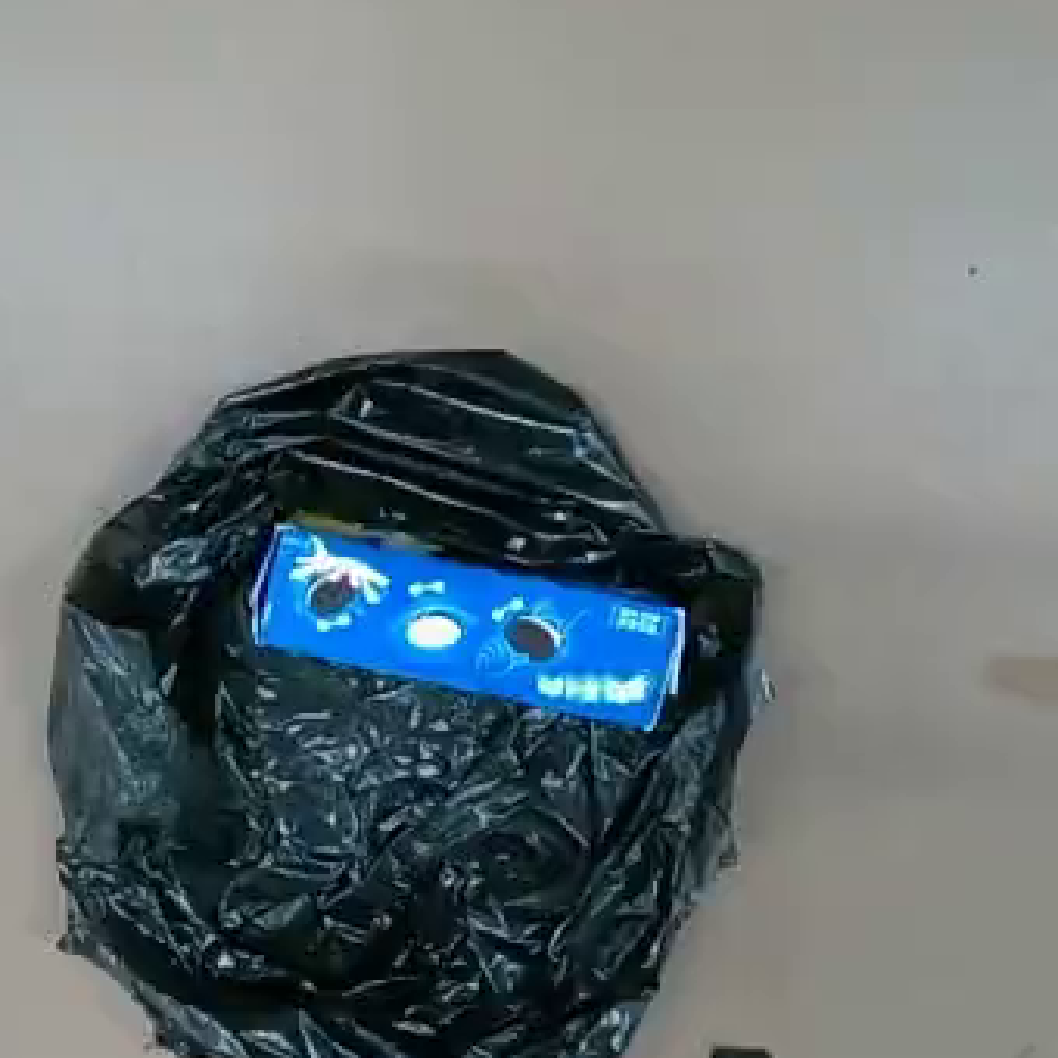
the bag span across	32 centimetres
